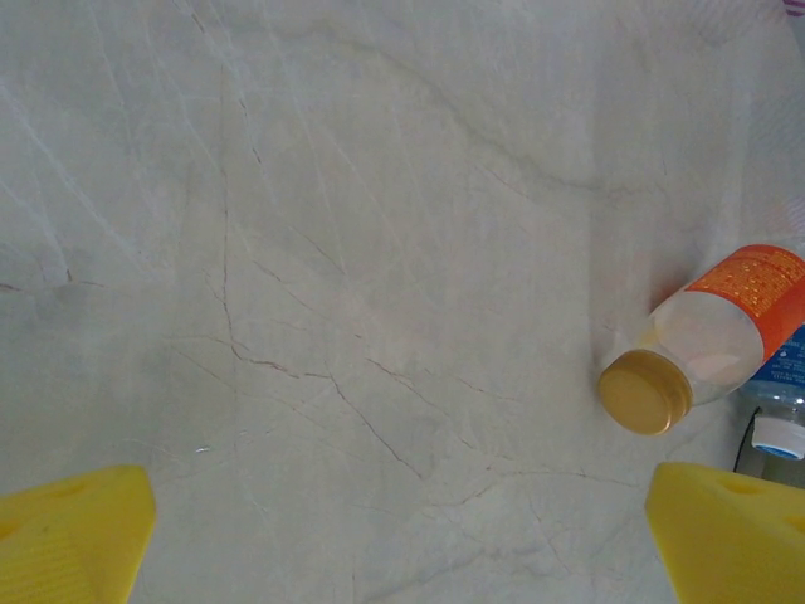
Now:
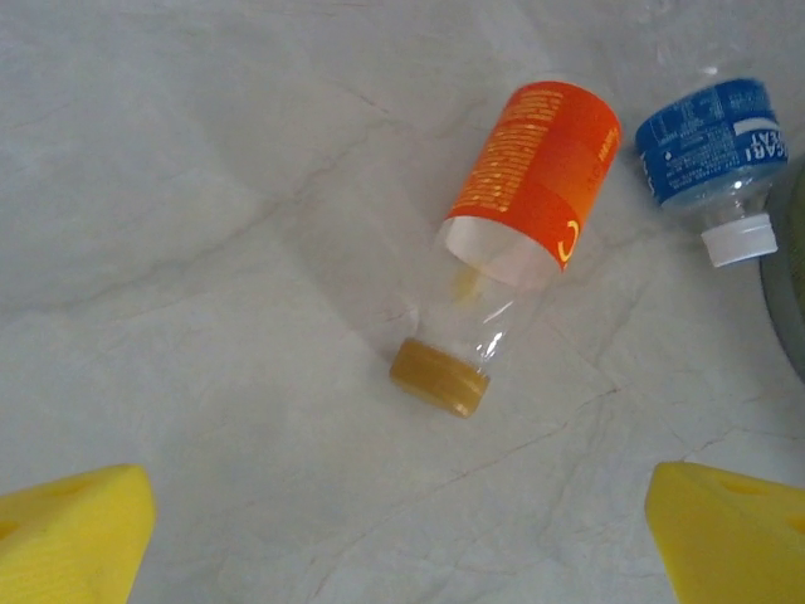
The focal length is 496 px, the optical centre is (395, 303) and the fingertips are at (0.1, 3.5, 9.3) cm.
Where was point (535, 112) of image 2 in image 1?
[786, 269]
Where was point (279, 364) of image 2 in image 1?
[546, 301]
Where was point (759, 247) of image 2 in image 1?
[794, 448]
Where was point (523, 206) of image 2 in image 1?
[767, 321]
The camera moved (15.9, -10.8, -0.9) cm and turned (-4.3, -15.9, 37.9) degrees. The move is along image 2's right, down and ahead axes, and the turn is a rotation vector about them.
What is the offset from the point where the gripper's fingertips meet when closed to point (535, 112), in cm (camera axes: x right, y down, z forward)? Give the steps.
Same point in image 1: (786, 269)
Lens distortion: small
Without the rotation = (786, 269) rotated by (4.3, 15.9, -37.9) degrees = (917, -151)
Shift in x = 917 - 535 = 382 px
Pixels from centre = 917 - 395 = 522 px
Depth = (focal length * move right - pixels from centre * move ahead) / shift = (496 * 15.9 - 522 * (-0.9)) / 382 = (7886.4 - (-469.8)) / 382 = 8356.2 / 382 = 21.9 cm
Right of the camera = (x - centre x) * depth / focal length = (535 - 395) * 21.9 / 496 = 6.2 cm
Down from the camera = (y - centre y) * depth / focal length = (112 - 303) * 21.9 / 496 = -8.4 cm
Offset = (right, down, depth) - fingertips = (6.2, -8.4, 21.9) - (0.1, 3.5, 9.3) = (6.1, -11.9, 12.6) cm
Between the fingers? no
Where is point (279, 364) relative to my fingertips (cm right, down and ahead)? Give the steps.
Same point in image 1: (546, 301)
Lens distortion: small
Without the rotation = (546, 301) rotated by (4.3, 15.9, -37.9) degrees = (654, 110)
Shift in x = 654 - 279 = 375 px
Pixels from centre = 654 - 395 = 259 px
Depth = (focal length * move right - pixels from centre * move ahead) / shift = (496 * 15.9 - 259 * (-0.9)) / 375 = (7886.4 - (-233.1)) / 375 = 8119.5 / 375 = 21.7 cm
Right of the camera = (x - centre x) * depth / focal length = (279 - 395) * 21.7 / 496 = -5.1 cm
Down from the camera = (y - centre y) * depth / focal length = (364 - 303) * 21.7 / 496 = 2.7 cm
Offset = (right, down, depth) - fingertips = (-5.1, 2.7, 21.7) - (0.1, 3.5, 9.3) = (-5.2, -0.8, 12.4) cm
Between the fingers? no
